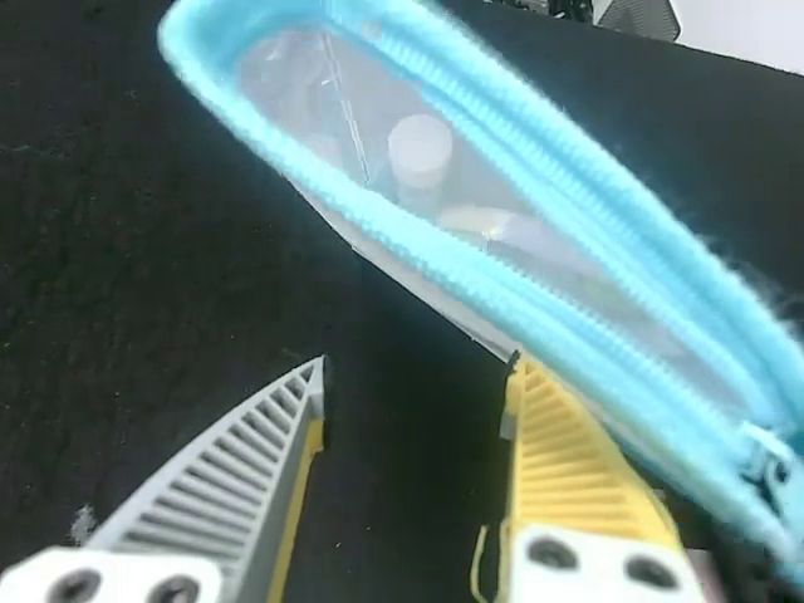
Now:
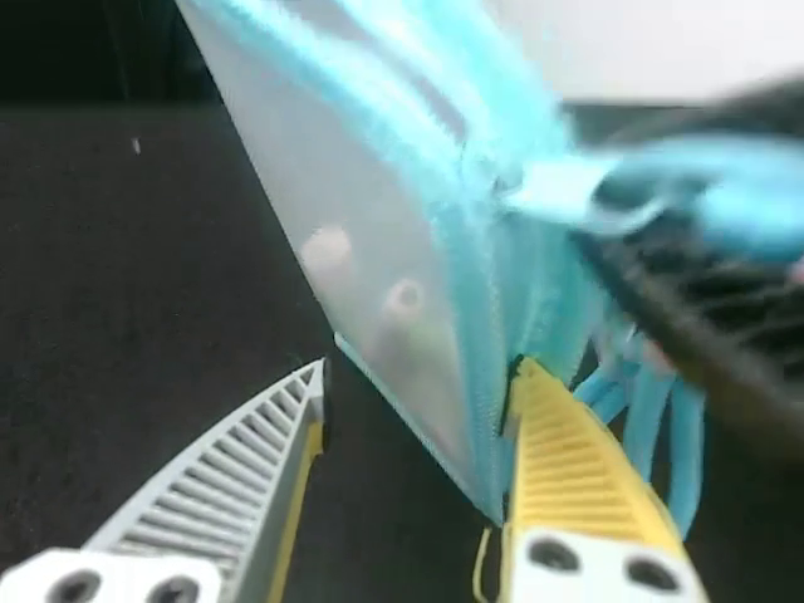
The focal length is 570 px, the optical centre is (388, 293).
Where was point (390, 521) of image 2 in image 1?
[434, 465]
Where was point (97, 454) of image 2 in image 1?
[179, 335]
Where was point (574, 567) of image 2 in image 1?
on the gripper
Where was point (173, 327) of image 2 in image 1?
[262, 222]
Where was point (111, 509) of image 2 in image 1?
[186, 391]
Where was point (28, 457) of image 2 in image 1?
[116, 324]
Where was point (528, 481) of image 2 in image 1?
on the gripper
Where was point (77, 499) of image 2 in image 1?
[157, 374]
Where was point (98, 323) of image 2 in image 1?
[191, 201]
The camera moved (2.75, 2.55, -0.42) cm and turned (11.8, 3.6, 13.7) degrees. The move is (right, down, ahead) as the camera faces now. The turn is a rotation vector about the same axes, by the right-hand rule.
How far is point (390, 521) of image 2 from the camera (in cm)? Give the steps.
In image 1: (434, 465)
Lens distortion: small
Corrected for the turn = (434, 465) rotated by (-11.8, -3.6, -13.7) degrees = (458, 588)
Disparity in x = 458 - 390 = 68 px
Pixels from centre = 458 - 388 = 70 px
Depth = (focal length · move right - pixels from centre · move ahead) / disparity = (570 · 2.75 - 70 · (-0.42)) / 68 = (1567.5 - (-29.4)) / 68 = 1596.9 / 68 = 23.5 cm
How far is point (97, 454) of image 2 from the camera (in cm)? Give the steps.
In image 1: (179, 335)
Lens distortion: small
Corrected for the turn = (179, 335) rotated by (-11.8, -3.6, -13.7) degrees = (158, 516)
Disparity in y = 516 - 454 = 62 px
Pixels from centre = 516 - 293 = 223 px
Depth = (focal length · move down - pixels from centre · move ahead) / disparity = (570 · 2.55 - 223 · (-0.42)) / 62 = (1453.5 - (-93.66)) / 62 = 1547.16 / 62 = 25.0 cm
